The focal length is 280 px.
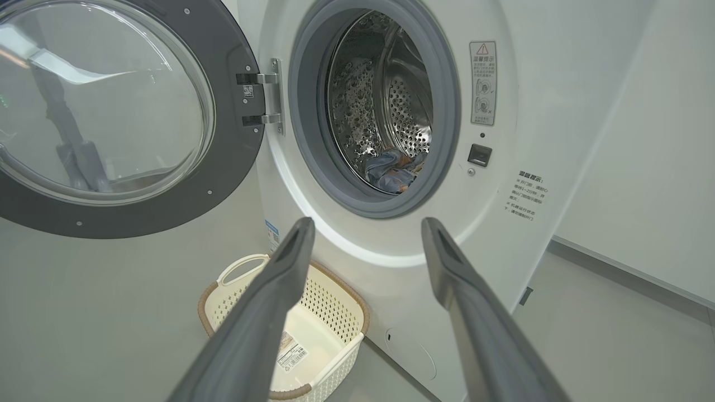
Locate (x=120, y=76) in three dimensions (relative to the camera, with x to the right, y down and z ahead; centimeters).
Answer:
(-32.0, -19.6, 35.4)

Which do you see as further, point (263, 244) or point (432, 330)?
point (263, 244)

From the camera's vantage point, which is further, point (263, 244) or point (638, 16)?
point (263, 244)

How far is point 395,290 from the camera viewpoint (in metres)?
0.456

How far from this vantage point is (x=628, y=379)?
0.564 m

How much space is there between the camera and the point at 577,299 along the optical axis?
0.762 m

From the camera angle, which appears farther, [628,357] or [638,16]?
[628,357]

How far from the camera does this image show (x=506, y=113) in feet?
0.877

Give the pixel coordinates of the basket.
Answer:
[290, 329]

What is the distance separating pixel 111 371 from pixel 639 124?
4.283 ft

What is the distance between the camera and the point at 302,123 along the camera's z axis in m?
0.516

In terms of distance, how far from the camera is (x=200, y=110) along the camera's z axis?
1.457 ft

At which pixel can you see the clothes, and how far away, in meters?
[394, 172], 0.575 meters

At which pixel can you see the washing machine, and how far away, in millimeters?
(391, 268), 442 millimeters

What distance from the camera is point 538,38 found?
22.1 cm

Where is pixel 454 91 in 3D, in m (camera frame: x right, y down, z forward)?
(0.108, -0.144, 0.298)

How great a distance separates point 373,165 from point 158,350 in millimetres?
605

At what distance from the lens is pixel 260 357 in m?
0.063

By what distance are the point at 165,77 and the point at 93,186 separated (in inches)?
7.66

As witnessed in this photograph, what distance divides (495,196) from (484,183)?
25mm
